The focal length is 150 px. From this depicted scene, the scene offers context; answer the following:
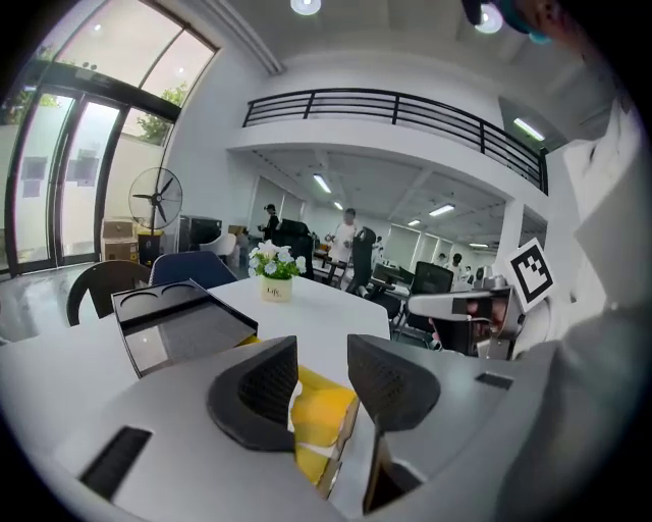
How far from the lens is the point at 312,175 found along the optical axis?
421.3 cm

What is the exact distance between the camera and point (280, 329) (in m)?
0.370

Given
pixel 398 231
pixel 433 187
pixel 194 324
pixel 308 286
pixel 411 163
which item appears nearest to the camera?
pixel 194 324

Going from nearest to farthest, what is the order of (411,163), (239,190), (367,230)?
(367,230) → (411,163) → (239,190)

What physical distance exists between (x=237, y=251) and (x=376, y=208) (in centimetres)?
437.0

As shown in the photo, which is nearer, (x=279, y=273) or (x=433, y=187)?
(x=279, y=273)

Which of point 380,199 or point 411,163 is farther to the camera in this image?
point 380,199

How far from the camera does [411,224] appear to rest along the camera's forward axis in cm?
504.3

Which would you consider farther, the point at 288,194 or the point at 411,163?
the point at 288,194

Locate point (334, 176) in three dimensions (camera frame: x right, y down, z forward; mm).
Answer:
(308, -2284, 3833)

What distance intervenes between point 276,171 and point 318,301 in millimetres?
5075

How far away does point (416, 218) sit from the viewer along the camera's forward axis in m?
4.697

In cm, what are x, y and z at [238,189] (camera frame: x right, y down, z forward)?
(-206.1, -176.7, 327.8)

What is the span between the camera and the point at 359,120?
5.859ft

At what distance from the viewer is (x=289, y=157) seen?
3.271 meters

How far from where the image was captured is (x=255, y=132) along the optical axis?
7.547 ft

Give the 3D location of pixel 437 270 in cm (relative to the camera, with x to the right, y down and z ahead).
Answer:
(132.9, 11.0, 154.3)

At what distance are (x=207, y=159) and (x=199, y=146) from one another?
1.024 feet

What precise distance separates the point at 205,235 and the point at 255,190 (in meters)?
2.247

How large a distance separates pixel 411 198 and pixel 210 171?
192.71 inches

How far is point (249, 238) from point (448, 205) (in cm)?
468.5

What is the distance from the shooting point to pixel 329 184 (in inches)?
170.26

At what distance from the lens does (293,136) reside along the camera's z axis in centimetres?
210.6
